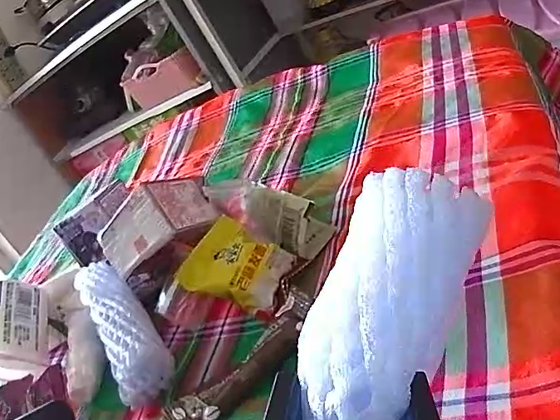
### Pulling the pink storage box near (148, 84) to centre it in the picture: is the leading edge its left or right side? Answer in JSON.
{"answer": "right"}

### What sign is the pink storage box near (148, 84)'s horizontal offset from centre if rightward counts as positive, positive or negative? Answer in JSON.
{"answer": "negative"}

